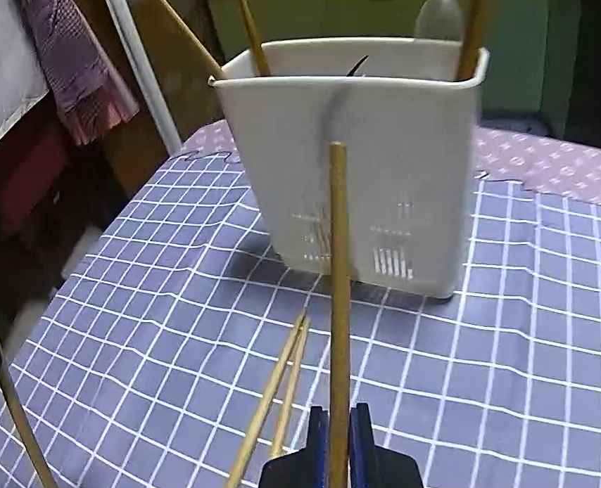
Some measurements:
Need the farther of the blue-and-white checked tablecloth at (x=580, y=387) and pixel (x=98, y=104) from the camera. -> pixel (x=98, y=104)
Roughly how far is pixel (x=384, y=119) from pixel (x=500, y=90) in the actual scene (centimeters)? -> 169.3 cm
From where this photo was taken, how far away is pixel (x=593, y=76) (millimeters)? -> 1052 mm
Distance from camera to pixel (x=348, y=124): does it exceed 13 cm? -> yes
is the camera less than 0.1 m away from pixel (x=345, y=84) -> no
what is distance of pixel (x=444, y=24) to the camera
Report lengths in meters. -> 0.206 m
